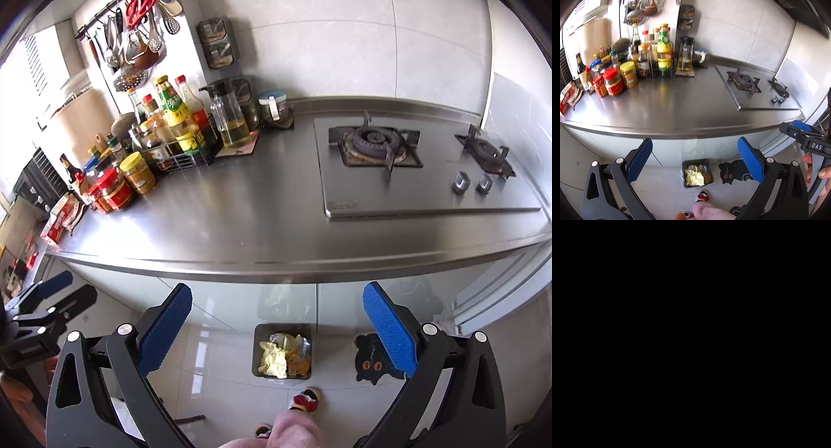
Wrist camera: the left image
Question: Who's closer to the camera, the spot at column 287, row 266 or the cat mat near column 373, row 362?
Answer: spot at column 287, row 266

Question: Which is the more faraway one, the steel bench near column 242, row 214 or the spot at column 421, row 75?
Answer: spot at column 421, row 75

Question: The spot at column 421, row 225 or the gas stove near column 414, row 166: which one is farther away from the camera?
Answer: gas stove near column 414, row 166

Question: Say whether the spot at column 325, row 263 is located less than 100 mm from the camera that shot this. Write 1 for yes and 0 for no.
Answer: 0

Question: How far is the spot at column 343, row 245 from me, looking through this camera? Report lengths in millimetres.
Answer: 314

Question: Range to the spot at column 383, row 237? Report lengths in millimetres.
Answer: 307

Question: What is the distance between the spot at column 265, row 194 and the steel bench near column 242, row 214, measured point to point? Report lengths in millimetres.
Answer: 61

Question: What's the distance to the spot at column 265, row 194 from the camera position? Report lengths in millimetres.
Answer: 413

